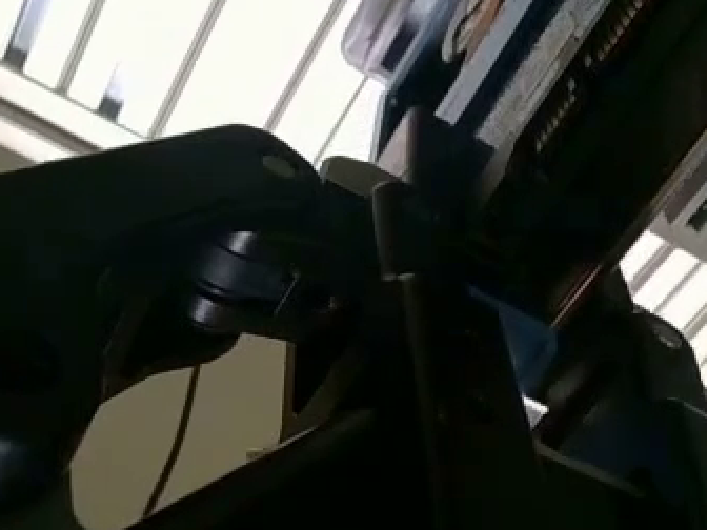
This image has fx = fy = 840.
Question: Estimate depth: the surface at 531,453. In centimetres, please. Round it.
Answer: Its depth is about 8 cm.

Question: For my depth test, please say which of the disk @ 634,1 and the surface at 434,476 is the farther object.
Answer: Farther: the disk @ 634,1

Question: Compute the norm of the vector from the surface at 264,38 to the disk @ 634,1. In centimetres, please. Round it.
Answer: roughly 24 cm

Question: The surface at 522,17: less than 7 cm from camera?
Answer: no

